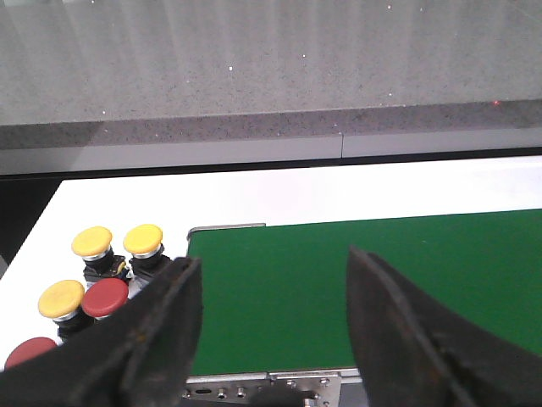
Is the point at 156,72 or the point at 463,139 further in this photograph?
the point at 156,72

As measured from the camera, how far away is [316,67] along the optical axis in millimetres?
645

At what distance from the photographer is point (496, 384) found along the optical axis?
6.0cm

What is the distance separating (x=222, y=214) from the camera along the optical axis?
1.754ft

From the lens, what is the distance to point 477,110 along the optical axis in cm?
53.6

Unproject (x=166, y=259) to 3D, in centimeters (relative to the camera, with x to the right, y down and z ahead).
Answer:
(-11.0, 7.8, 43.3)

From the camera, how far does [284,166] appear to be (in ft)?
2.00

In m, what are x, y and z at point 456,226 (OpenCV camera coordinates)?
(0.176, 0.040, 0.399)

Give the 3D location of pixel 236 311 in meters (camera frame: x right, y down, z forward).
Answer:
(-0.029, 0.104, 0.342)

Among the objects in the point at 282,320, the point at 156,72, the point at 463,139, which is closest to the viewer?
the point at 282,320

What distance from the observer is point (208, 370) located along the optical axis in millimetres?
305

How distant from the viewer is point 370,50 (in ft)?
2.25

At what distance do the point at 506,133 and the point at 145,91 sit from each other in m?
0.51

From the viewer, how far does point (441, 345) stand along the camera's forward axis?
7.2 centimetres

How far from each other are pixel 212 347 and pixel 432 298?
0.26m

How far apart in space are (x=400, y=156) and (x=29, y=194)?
0.56m

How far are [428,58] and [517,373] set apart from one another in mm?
657

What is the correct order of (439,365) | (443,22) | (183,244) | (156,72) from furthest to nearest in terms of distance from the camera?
(443,22), (156,72), (183,244), (439,365)

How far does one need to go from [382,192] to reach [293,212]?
0.12 metres

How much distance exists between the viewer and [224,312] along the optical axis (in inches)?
13.48

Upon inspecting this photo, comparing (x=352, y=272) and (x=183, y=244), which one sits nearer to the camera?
(x=352, y=272)

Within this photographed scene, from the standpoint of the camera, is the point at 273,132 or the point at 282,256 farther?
the point at 273,132

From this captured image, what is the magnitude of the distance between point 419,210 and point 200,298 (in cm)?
45.2
